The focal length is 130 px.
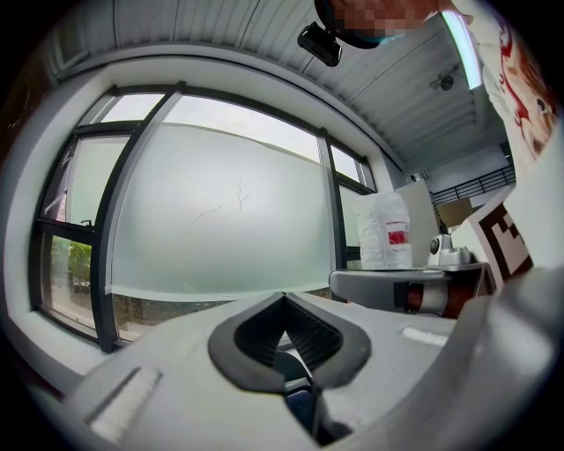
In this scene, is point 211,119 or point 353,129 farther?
point 353,129

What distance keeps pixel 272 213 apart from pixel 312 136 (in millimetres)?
1131

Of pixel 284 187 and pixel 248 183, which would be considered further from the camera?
pixel 284 187

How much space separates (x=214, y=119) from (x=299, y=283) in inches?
58.12

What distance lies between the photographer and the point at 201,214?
0.707m

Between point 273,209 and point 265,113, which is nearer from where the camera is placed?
point 273,209

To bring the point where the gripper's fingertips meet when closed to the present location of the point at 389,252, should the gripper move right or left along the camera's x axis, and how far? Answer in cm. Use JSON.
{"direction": "right", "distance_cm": 41.8}

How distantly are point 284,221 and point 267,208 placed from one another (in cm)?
15.3

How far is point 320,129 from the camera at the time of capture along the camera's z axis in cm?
137.3

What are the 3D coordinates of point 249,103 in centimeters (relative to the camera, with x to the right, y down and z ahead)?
(-34.0, -122.0, 103.0)

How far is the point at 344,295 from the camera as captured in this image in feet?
0.359

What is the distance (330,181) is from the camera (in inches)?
47.06

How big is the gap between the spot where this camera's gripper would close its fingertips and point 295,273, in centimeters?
85.0

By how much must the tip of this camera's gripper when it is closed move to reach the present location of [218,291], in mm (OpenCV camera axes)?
(-375, 324, 553)

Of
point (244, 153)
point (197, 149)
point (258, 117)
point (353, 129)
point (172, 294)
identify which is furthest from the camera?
point (353, 129)

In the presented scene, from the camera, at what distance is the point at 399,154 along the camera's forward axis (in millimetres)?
1836

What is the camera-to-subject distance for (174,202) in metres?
0.645

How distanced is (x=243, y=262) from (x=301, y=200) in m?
0.651

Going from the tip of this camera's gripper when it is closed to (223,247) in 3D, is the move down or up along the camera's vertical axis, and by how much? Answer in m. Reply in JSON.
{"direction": "down", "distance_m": 0.082}

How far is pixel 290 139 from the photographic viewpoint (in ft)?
3.886

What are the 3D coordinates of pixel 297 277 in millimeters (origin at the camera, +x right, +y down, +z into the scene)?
(98, 374, 906)

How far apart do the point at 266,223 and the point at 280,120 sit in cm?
114.6

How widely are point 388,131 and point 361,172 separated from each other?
32.68 inches

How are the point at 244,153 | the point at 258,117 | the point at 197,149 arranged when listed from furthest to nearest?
the point at 258,117 > the point at 244,153 > the point at 197,149

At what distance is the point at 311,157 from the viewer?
4.135 ft

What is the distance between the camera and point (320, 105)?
1072mm

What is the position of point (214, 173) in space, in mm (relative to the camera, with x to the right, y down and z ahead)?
(-457, -337, 787)
